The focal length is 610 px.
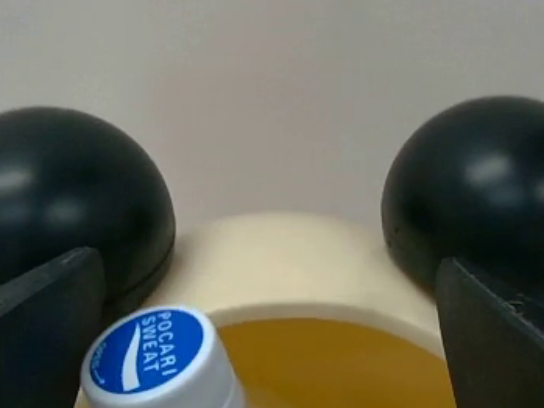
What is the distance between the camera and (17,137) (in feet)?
0.55

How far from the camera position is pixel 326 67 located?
1.248ft

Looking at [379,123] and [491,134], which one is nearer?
[491,134]

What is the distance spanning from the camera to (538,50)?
0.39 m

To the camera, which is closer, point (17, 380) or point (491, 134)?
point (17, 380)

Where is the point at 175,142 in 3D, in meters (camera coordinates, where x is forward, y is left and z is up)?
(0.401, 0.063, 0.040)

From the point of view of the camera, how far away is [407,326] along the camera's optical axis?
16.8 centimetres

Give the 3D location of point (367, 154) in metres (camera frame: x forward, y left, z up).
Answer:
(0.419, -0.065, 0.034)

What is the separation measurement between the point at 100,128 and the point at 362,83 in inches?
9.41

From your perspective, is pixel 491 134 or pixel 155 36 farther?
pixel 155 36

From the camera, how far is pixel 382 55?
14.92 inches

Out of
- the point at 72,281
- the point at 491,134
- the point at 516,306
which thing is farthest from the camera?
the point at 491,134

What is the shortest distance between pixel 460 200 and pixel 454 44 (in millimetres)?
245

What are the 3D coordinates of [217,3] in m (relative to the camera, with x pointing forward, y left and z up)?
(0.352, 0.031, 0.115)

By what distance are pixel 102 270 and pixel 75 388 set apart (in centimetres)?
3.1

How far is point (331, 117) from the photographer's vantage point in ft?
1.31

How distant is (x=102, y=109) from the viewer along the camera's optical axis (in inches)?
15.11

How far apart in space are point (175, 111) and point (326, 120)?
0.10 meters

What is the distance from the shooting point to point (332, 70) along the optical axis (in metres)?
0.38

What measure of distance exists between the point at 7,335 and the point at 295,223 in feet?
0.37

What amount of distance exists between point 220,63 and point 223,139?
0.05 metres

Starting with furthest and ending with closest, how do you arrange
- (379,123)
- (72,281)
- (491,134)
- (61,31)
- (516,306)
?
(379,123) → (61,31) → (491,134) → (72,281) → (516,306)

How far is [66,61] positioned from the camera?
1.194 feet
